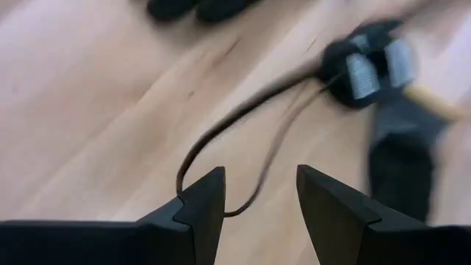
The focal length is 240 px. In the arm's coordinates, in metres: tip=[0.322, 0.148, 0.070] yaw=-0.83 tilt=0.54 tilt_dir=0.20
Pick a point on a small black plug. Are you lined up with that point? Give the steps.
Small black plug: pixel (366, 65)
Going straight down, the gripper lands at: (222, 170)
Error right in the image ≈ 0.117 m
Error up in the image ≈ 0.087 m
Image right, in the arm's axes = (cos(yaw), sin(yaw)) = (cos(-0.83), sin(-0.83)) = (0.675, -0.738)
Image up, in the arm's axes = (-sin(yaw), cos(yaw)) = (0.738, 0.675)
Move = error right × image right + error up × image up = 0.117 × (0.675, -0.738) + 0.087 × (0.738, 0.675) = (0.143, -0.028) m
New position = tip + move = (0.322, 0.148) + (0.143, -0.028) = (0.465, 0.120) m
Length of the move = √(0.143² + (-0.028)²) = 0.146 m
Lined up (within 0.02 m)? 0.146 ≥ 0.02, so no
